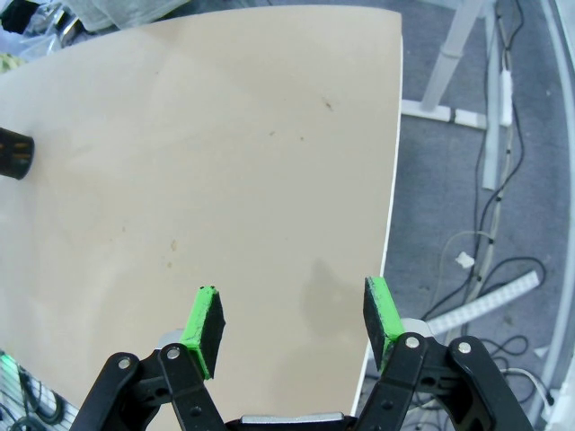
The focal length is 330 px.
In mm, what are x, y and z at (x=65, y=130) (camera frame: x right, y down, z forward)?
(-350, -143, 413)

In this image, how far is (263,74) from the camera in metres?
0.345

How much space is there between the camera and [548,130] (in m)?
1.041

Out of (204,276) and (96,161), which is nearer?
(204,276)

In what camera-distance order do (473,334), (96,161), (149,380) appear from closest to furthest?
(149,380)
(96,161)
(473,334)

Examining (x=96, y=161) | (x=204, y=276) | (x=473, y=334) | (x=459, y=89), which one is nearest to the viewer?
(x=204, y=276)

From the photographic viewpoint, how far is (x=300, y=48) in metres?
0.338

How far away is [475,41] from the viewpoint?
114.0cm

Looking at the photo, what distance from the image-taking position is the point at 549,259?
1003mm

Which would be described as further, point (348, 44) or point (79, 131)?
point (79, 131)

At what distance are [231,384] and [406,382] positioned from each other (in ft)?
0.961

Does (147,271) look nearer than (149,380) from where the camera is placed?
No

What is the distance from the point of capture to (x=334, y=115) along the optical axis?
0.324m

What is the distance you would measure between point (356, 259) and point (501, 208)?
3.559 ft

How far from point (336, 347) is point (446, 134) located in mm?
1120

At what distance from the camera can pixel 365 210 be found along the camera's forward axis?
0.310m

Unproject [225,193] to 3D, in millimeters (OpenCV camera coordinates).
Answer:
(-67, -30, 342)

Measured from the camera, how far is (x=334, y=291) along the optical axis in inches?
12.22

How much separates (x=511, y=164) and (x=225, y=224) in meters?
1.235

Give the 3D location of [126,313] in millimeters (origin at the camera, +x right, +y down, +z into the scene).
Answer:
(-201, 114, 359)

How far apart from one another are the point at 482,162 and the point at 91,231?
50.47 inches

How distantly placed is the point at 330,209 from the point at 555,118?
1418 mm

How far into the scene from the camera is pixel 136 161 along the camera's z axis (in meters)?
0.372
